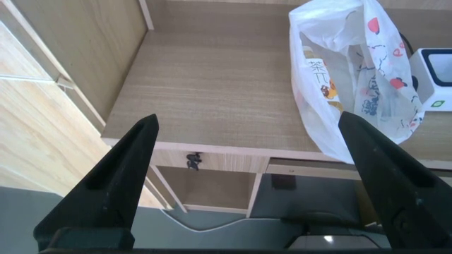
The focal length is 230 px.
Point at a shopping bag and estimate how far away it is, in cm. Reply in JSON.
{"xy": [353, 70], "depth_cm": 51.2}
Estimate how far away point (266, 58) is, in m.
0.543
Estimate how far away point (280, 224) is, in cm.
102.2
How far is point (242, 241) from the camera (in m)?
0.990
